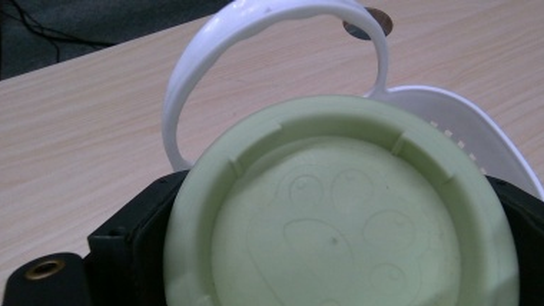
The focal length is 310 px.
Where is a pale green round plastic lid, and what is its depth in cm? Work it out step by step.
Location: (340, 242)
Endpoints: (171, 219), (506, 219)
Size in pixels = 506 - 171 = 335 px
Actual size ≈ 7.5 cm
Distance = focal length × actual size / size in pixels = 310 × 7.5 / 335 = 6.9 cm
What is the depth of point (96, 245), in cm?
6.0
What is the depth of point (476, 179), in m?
0.071
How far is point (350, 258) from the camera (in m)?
0.070
